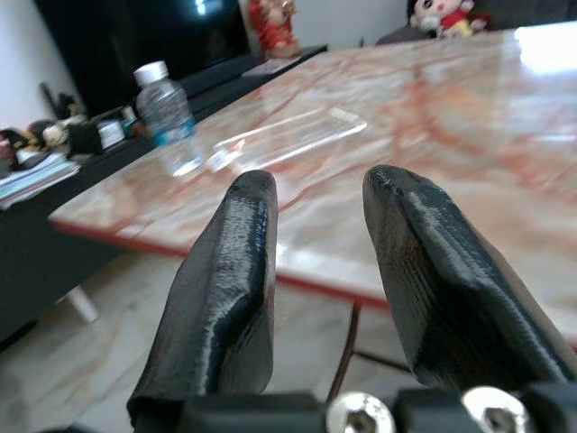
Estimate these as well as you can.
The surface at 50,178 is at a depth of 35.6in.
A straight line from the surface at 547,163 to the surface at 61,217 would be 20.6in long.
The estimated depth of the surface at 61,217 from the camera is 17.9in.
